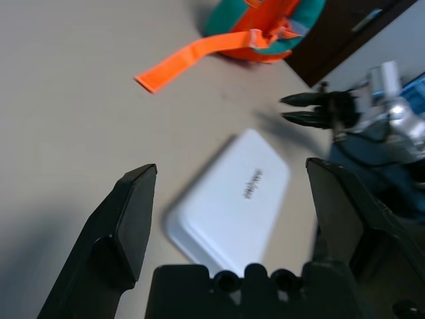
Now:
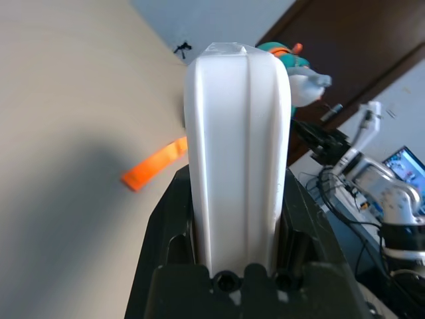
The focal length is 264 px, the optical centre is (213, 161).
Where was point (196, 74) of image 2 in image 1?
moved
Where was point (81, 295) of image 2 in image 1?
hidden
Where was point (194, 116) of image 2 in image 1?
moved
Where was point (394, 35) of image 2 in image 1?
out of view
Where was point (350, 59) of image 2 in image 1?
out of view
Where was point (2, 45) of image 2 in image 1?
out of view
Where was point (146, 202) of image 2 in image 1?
[164, 104]
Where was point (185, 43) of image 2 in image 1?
out of view
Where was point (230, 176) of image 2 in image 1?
moved
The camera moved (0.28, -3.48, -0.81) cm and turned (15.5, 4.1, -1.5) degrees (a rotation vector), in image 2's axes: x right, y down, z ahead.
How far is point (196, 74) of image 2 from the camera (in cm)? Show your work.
In image 1: it moved, so can't triangulate
Estimated depth: about 7.1 cm
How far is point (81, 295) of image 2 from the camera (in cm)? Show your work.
In image 1: hidden, so can't triangulate
Estimated depth: about 20.5 cm
